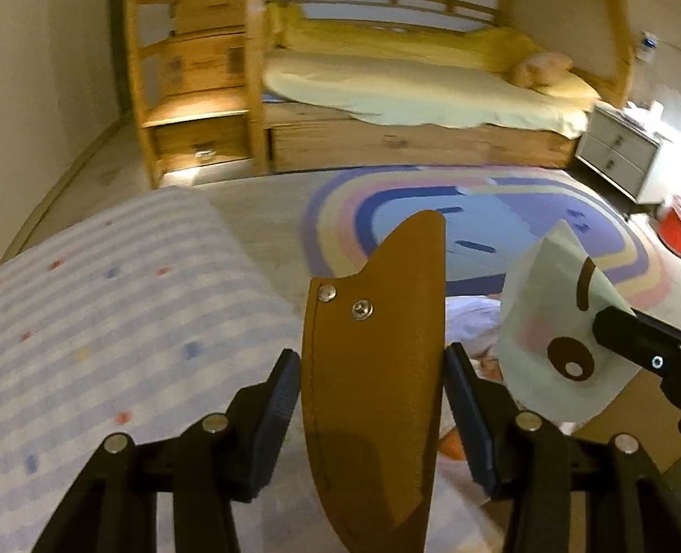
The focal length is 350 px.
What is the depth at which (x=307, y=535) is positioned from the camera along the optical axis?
141 millimetres

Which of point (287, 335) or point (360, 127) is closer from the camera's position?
point (287, 335)

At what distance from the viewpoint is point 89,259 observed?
0.293m

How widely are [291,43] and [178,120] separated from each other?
96.3 centimetres

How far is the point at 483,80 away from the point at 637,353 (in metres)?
1.847

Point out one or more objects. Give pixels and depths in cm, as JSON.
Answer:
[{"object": "grey nightstand", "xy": [616, 154], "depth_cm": 115.2}, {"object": "brown leather sheath", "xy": [372, 400], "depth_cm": 10.3}, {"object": "wooden bunk bed", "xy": [429, 78], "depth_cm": 129.6}, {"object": "rainbow rug", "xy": [485, 213], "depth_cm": 113.6}]

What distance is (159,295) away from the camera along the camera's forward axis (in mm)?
262

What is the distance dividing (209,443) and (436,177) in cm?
138.0

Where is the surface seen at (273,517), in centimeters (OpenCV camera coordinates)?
(-3.8, 12.5, 14.8)

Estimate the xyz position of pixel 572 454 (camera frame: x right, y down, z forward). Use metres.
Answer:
(0.053, 0.042, 0.059)

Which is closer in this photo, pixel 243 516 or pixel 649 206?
pixel 243 516

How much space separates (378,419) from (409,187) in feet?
4.012

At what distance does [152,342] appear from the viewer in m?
0.226

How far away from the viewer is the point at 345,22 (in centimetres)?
199.5

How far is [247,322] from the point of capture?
249mm

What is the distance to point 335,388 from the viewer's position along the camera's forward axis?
0.108 metres

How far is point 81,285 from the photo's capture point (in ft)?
0.872
